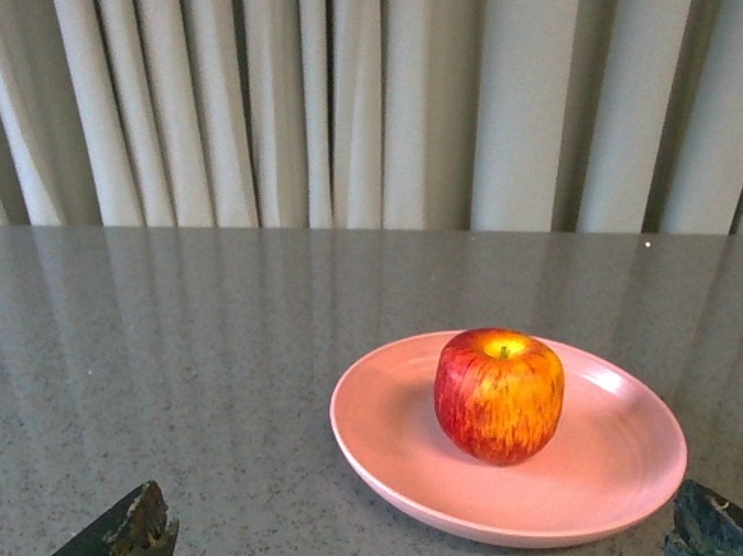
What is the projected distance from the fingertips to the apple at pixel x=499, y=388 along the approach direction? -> About 7.1 in
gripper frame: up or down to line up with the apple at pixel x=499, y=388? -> Down
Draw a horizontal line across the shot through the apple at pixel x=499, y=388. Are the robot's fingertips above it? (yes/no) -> No
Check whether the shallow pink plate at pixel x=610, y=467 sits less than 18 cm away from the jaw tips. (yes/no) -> No
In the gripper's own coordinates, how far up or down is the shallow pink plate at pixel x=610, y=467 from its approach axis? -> Down by 5.9 in
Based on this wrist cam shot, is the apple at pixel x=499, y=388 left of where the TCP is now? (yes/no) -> No
